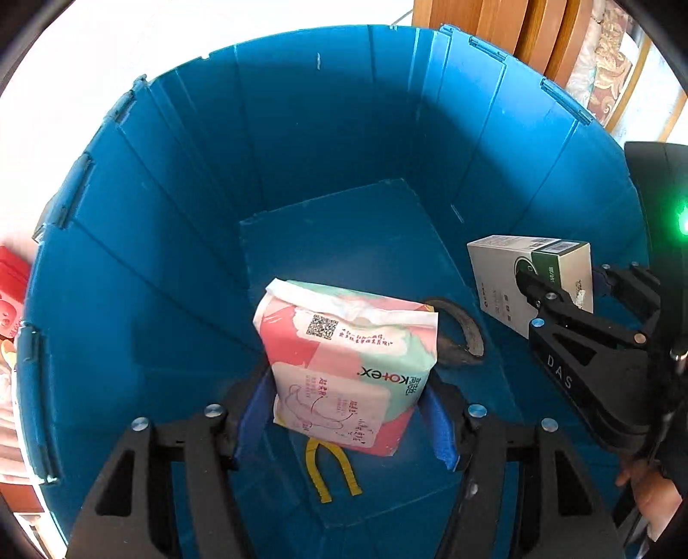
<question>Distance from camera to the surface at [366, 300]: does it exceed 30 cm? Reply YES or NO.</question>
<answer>NO</answer>
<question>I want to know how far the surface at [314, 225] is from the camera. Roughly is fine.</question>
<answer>Approx. 41 cm</answer>
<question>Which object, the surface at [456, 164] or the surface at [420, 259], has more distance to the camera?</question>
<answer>The surface at [420, 259]</answer>
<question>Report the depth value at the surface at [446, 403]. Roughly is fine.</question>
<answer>Approx. 8 cm</answer>
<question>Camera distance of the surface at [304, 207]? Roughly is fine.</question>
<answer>Approx. 42 cm</answer>
